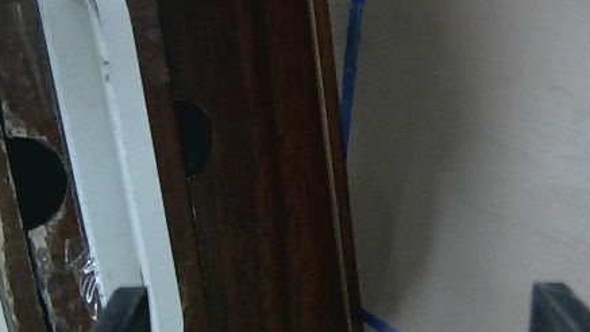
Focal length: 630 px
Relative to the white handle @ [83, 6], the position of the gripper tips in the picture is lower.
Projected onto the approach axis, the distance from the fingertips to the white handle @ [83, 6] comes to 10.6 centimeters.
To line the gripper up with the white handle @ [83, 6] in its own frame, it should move 9.7 centimeters to the left and 7.1 centimeters up.
